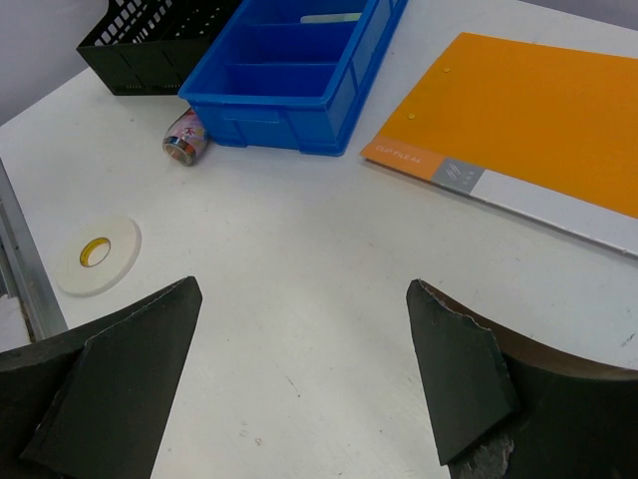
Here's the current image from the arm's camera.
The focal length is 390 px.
Operator: Taking the white tape roll seen at (103,251) as the reference point, is the thin orange plastic folder seen at (532,115) to the right or to the left in the picture?
Robot: right
Operator: Which direction in the image, down or up, should the thin orange plastic folder seen at (532,115) be moved toward the white tape roll seen at (103,251)?
Robot: down
